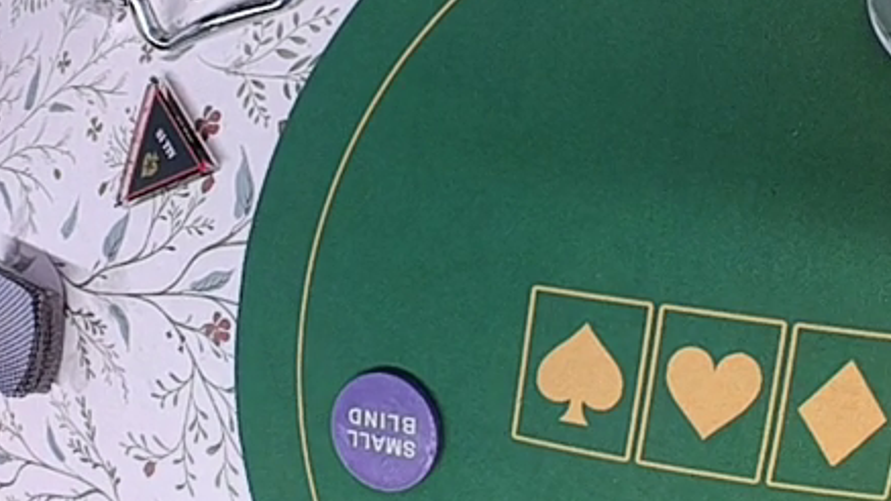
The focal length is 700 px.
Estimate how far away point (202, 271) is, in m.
0.295
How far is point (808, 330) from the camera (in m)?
0.212
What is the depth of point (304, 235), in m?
0.275
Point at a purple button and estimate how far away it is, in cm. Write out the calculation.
Position in the image: (382, 430)
Endpoints: (363, 376), (409, 489)
Apparent size = √((409 − 363)² + (489 − 376)²) = 122 px
Physical size ≈ 4.7 cm
Depth = focal length × physical size ÷ apparent size = 700 × 4.7 ÷ 122 = 27.0 cm
